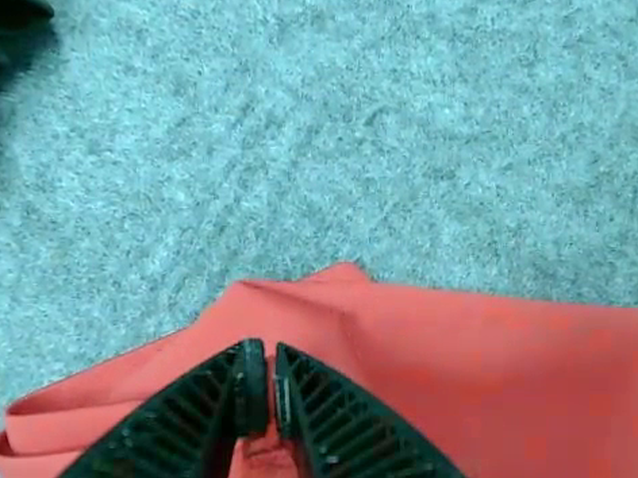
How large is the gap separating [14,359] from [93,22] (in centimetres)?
10.7

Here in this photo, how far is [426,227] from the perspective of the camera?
196 mm

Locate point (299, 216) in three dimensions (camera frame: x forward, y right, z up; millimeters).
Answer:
(191, -6, 7)

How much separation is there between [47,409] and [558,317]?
14.3 cm

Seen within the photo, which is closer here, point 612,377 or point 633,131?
point 612,377

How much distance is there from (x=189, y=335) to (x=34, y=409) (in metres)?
0.047

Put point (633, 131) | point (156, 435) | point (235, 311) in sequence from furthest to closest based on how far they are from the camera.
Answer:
point (633, 131) → point (235, 311) → point (156, 435)

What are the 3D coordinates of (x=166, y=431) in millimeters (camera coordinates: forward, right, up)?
(99, -25, -32)

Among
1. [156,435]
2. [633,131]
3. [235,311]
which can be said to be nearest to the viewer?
[156,435]

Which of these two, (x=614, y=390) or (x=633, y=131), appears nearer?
(x=614, y=390)

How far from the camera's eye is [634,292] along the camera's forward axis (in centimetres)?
20.0

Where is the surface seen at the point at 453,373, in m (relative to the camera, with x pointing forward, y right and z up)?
(0.171, 0.037, -0.037)

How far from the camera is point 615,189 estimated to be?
20.5 centimetres

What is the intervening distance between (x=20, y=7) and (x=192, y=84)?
53 mm

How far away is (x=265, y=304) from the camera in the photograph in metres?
0.169

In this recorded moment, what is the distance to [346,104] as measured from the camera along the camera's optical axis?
0.653 feet

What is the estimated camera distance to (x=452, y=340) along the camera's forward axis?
0.562 feet

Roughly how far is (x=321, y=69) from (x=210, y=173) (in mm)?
50

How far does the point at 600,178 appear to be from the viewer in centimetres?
20.5

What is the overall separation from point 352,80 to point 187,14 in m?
0.057

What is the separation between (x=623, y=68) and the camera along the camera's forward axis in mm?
214

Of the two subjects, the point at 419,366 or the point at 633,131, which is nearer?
the point at 419,366

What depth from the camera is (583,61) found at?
0.212 m
